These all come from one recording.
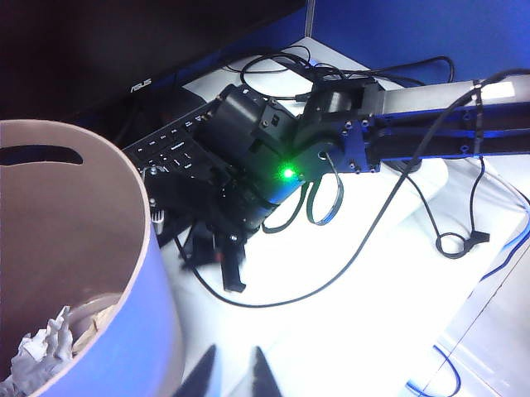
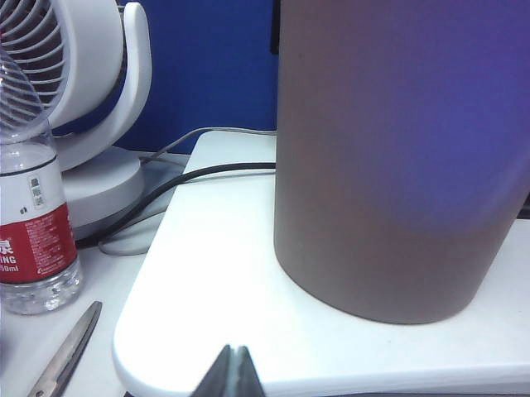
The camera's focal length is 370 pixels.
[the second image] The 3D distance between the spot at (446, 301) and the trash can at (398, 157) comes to 11.3 centimetres.
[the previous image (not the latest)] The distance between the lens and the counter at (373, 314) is 47.3 centimetres.
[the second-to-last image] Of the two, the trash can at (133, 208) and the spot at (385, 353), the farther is the spot at (385, 353).
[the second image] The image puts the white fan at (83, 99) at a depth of 35.4 centimetres.
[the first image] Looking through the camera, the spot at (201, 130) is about 32.9 centimetres away.
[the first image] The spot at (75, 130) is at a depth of 26.7 centimetres.
